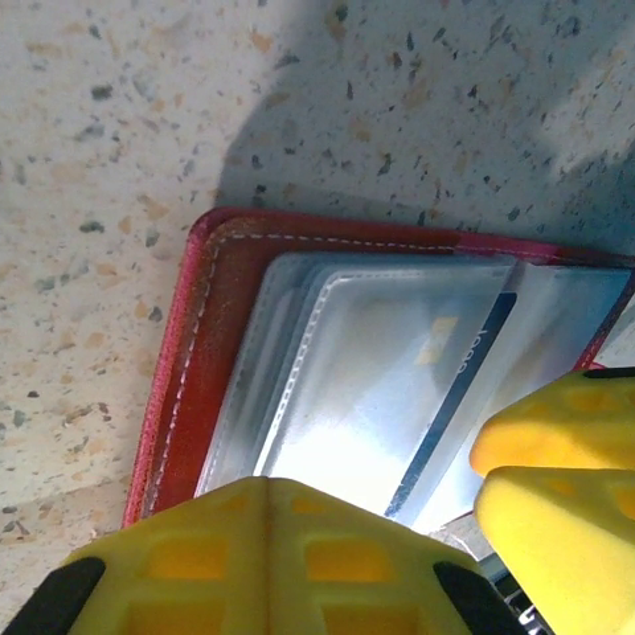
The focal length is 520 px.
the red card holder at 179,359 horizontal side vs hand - Left.
